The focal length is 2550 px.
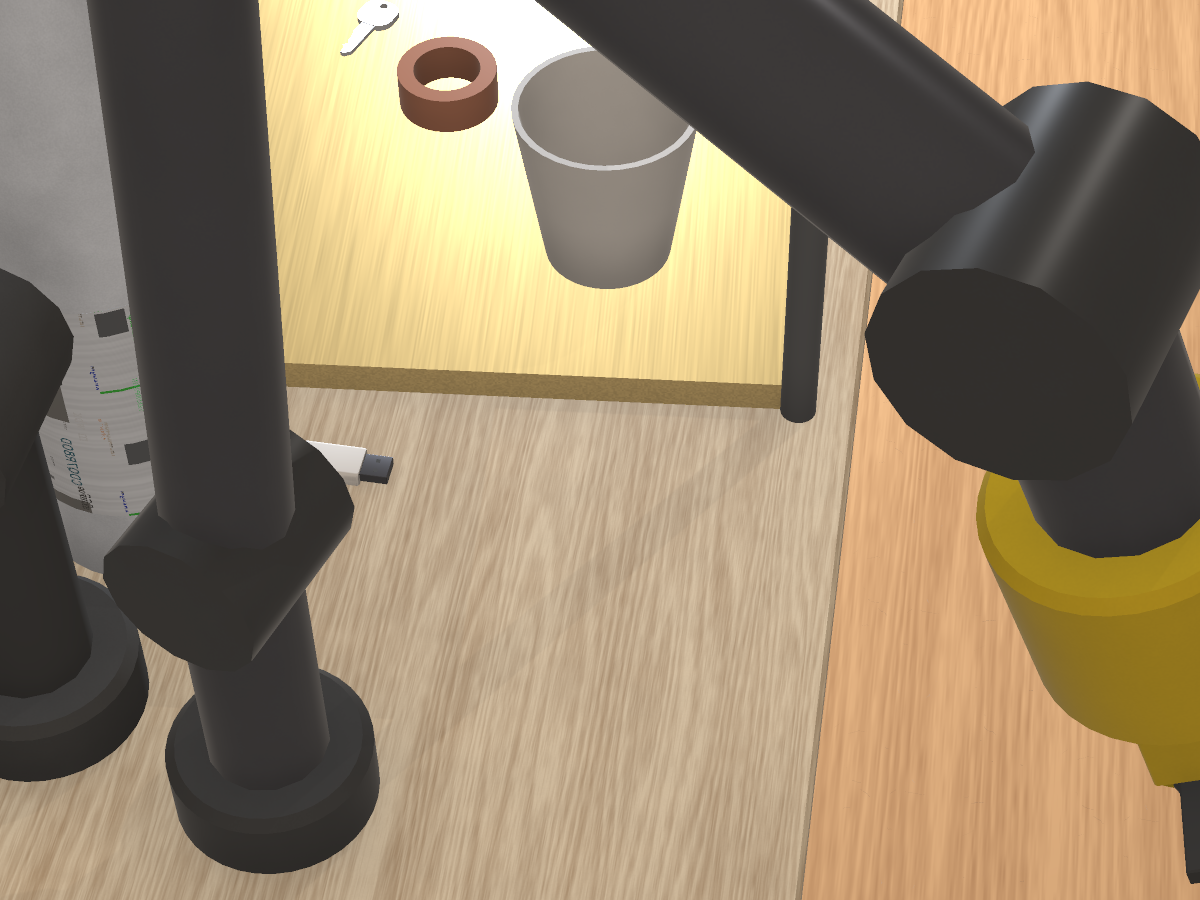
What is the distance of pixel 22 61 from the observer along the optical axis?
2.847ft

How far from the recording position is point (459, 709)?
1006mm

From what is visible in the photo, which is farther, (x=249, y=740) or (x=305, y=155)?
(x=305, y=155)

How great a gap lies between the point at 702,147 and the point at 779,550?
0.770 ft

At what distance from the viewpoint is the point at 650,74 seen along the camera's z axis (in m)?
0.557

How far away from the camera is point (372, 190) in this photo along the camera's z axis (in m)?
1.185

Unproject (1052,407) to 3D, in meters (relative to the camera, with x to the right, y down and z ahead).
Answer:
(0.095, -0.009, 0.536)

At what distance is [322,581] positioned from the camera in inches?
41.35

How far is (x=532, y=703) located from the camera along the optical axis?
3.306 feet

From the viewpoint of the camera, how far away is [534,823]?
0.970 m

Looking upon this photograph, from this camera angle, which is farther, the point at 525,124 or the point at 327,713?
the point at 525,124

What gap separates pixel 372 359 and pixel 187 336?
1.174ft

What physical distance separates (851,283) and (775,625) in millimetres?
200

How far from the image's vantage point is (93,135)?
0.881 metres

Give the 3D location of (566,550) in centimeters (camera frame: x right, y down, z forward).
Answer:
(-1.4, 4.2, 105.9)

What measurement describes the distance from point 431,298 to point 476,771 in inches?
9.66

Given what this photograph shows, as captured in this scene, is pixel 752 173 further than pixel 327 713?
No
